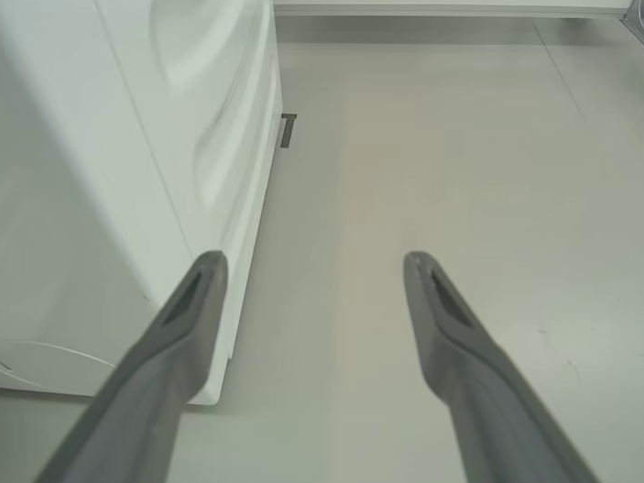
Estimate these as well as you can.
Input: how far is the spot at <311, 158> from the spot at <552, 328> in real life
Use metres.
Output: 0.359
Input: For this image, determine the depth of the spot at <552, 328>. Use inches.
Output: 17.2
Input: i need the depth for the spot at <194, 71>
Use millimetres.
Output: 282
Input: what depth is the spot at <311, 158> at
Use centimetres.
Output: 62.9
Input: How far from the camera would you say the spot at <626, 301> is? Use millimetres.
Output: 457
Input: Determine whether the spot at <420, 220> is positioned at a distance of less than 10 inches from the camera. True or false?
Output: false
